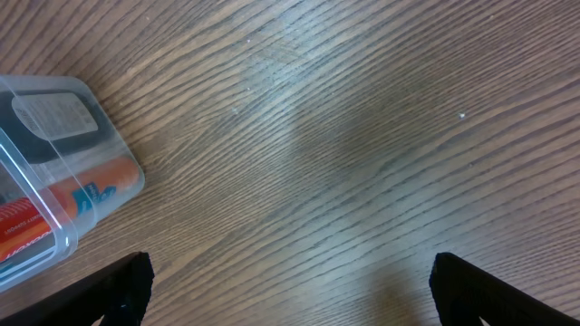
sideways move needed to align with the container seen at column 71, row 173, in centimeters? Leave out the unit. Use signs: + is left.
14.3
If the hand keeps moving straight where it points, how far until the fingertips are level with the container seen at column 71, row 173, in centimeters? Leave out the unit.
9.9
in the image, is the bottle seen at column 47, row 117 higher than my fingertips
yes
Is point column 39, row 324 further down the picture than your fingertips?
yes
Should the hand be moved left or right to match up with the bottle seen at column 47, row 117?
left
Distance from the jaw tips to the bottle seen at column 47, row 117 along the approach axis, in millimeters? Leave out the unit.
120
